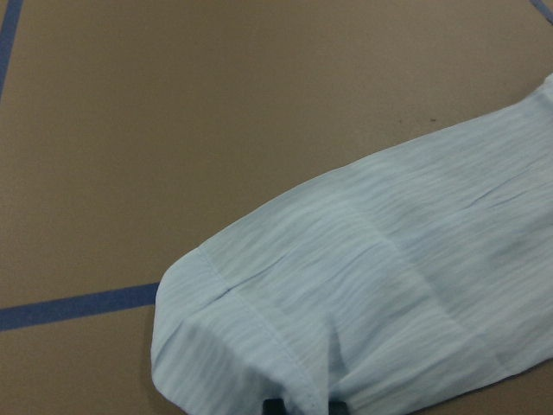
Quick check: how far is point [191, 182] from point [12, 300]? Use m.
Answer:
Somewhere around 0.096 m.
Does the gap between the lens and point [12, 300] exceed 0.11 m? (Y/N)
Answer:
Y
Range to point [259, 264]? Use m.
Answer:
0.187 m.
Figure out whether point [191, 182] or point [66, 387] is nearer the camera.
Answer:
Point [66, 387] sits closer.
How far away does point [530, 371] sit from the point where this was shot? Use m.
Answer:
0.172 m from the camera.
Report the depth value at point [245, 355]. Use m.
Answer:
It's 0.163 m away.
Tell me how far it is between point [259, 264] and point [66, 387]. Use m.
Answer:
I'd say 0.092 m.
